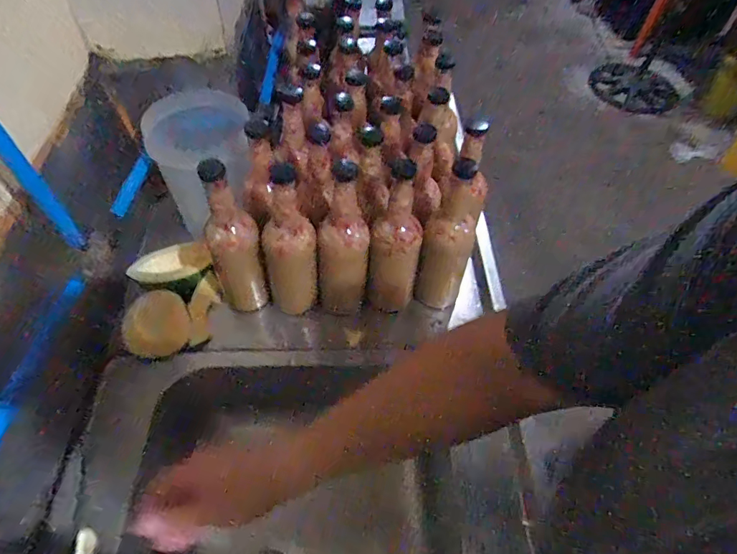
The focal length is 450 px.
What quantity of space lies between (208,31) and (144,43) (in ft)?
0.40

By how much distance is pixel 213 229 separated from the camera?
0.62m

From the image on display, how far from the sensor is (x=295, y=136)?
2.390 ft

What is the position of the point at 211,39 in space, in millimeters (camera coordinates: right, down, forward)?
(-252, -381, 726)

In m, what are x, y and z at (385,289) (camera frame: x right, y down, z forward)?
(0.028, 0.021, 0.739)

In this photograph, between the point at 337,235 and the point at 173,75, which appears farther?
the point at 173,75

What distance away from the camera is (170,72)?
28.24 inches

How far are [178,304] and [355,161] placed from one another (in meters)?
0.36

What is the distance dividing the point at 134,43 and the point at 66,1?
0.342 ft

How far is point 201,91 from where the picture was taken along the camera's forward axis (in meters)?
0.73

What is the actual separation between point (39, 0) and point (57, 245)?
0.37 meters

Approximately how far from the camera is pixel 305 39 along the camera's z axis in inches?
31.46

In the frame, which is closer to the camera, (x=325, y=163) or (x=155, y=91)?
(x=325, y=163)

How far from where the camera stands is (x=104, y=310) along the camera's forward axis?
0.64 meters

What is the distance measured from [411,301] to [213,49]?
0.53 m

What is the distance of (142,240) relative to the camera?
751mm

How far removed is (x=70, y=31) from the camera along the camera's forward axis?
68.5 cm

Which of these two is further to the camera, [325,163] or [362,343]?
[362,343]

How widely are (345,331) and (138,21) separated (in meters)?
0.60

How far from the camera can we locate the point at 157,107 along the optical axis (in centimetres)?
73.0

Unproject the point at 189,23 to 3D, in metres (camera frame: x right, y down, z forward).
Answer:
(-0.279, -0.396, 0.706)
